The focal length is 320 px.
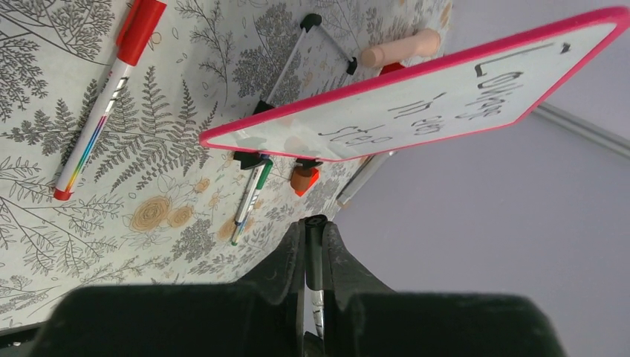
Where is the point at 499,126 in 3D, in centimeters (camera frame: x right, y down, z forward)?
(25.9, -7.9, 44.8)

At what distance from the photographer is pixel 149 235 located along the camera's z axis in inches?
12.16

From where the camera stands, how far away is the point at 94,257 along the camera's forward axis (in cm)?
26.8

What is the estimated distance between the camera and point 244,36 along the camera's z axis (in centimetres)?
26.4

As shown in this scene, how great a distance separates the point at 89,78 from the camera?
18.6 cm

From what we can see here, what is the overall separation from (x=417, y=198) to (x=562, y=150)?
375 mm

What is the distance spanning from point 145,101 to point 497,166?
855 millimetres

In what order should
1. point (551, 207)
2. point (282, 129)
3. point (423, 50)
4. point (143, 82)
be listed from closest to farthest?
point (143, 82) → point (282, 129) → point (423, 50) → point (551, 207)

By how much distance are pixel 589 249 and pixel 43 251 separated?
1002mm

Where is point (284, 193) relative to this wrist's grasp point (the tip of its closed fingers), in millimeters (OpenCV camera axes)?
(-50, 0, 370)

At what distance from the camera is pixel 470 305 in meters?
0.03

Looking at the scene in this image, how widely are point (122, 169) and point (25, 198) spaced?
5.9 cm

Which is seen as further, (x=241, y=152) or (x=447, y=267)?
(x=447, y=267)

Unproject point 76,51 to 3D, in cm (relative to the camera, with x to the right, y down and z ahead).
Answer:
(-13.2, -7.2, 17.3)

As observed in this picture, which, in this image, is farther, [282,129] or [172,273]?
[172,273]

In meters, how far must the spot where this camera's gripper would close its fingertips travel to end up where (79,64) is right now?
0.16

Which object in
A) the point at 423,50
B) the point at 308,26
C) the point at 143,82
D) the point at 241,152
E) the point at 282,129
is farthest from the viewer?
the point at 423,50

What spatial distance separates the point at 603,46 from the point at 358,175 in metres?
0.63

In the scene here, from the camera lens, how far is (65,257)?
244 mm

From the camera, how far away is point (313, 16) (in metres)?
0.31

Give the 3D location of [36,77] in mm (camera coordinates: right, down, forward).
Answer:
(-147, -55, 166)

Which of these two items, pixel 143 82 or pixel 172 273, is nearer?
pixel 143 82

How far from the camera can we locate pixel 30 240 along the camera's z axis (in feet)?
0.70

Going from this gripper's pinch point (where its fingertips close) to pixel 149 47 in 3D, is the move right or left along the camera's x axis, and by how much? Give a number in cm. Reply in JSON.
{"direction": "left", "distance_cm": 10.6}

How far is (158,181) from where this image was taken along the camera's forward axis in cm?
27.9

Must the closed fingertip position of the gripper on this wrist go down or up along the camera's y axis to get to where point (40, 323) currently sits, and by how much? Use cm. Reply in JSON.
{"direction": "down", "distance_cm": 9.8}
